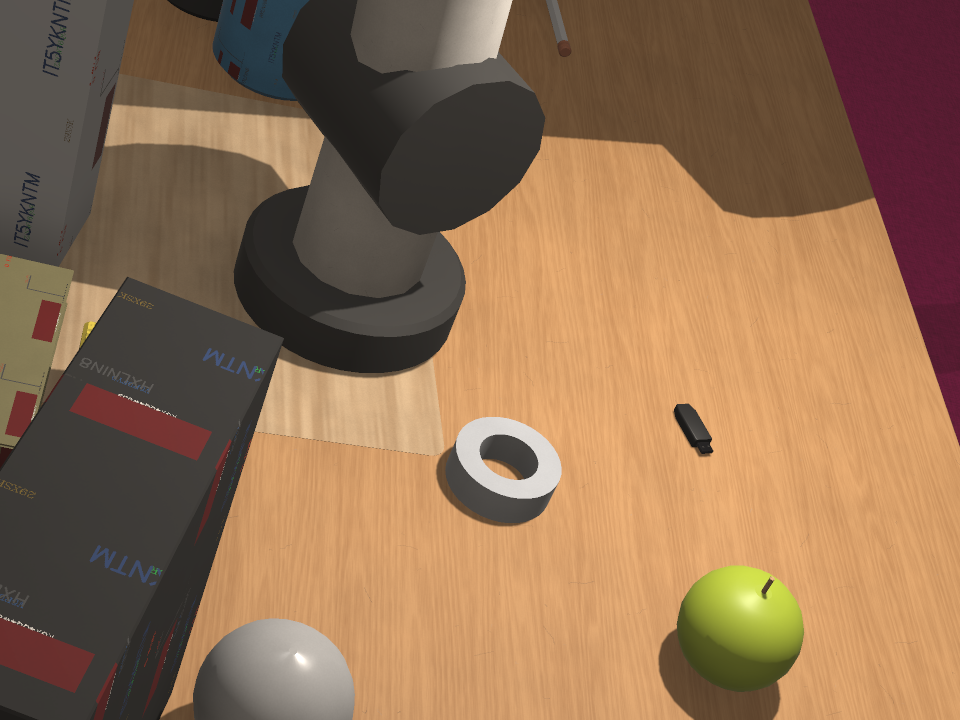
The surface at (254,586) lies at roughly 0.792 metres from the camera.
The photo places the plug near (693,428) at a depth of 0.963 metres.
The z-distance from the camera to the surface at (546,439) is 0.900 metres.
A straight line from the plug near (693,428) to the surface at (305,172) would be 0.283 metres long.
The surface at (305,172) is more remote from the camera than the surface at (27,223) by 0.154 metres.
